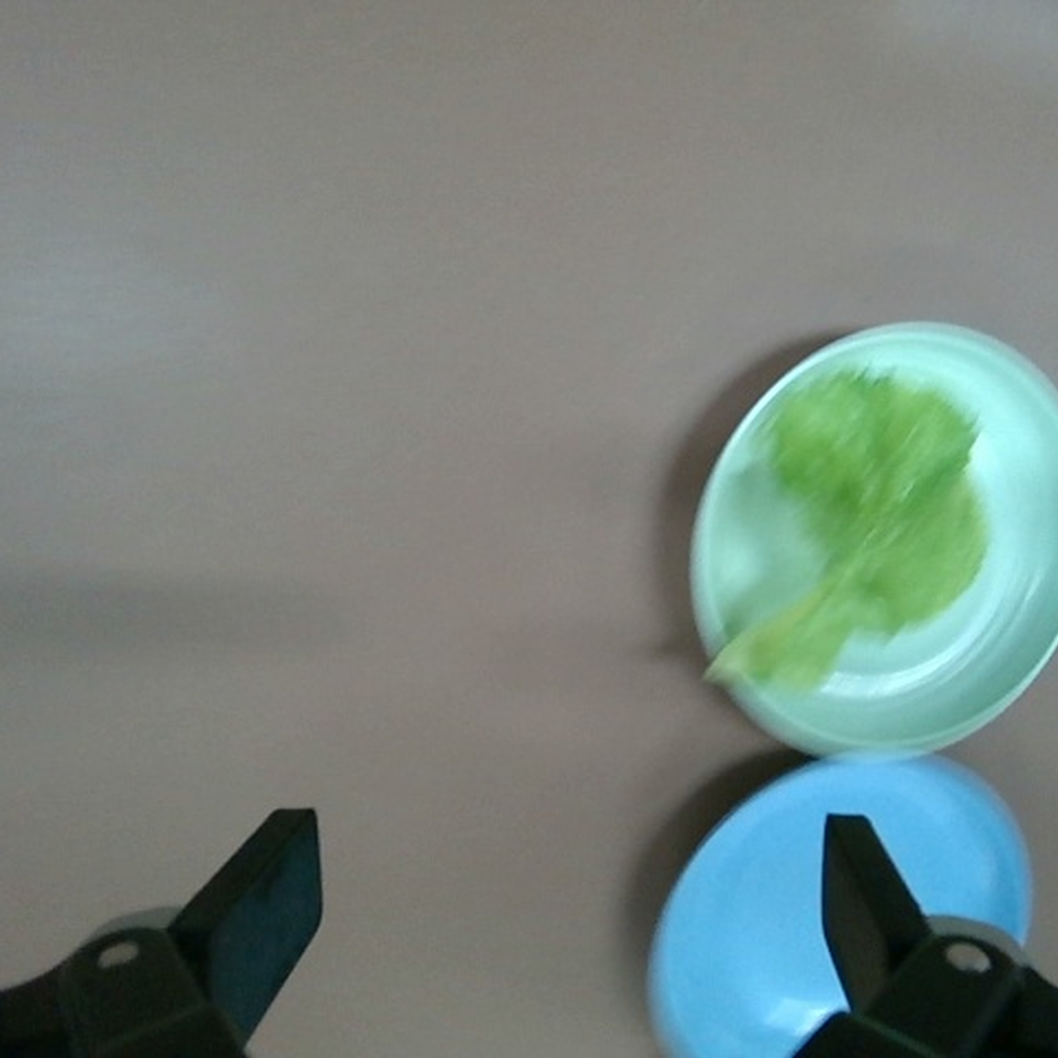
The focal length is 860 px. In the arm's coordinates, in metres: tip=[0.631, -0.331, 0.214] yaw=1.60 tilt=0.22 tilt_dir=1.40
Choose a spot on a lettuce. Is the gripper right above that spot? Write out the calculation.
Lettuce: at (865, 450)
Where the gripper would land: (493, 617)
Error right in the image ≈ 0.168 m
Error up in the image ≈ 0.070 m
Image right, in the arm's axes = (cos(yaw), sin(yaw)) = (cos(1.60), sin(1.60)) = (-0.029, 1.000)
Image up, in the arm's axes = (-sin(yaw), cos(yaw)) = (-1.000, -0.029)
Move = error right × image right + error up × image up = 0.168 × (-0.029, 1.000) + 0.070 × (-1.000, -0.029) = (-0.075, 0.166) m
Goal = tip + move = (0.631, -0.331) + (-0.075, 0.166) = (0.556, -0.165) m
Distance to move = √((-0.075)² + 0.166²) = 0.182 m
Lined up (within 0.02 m)? 0.182 ≥ 0.02, so no
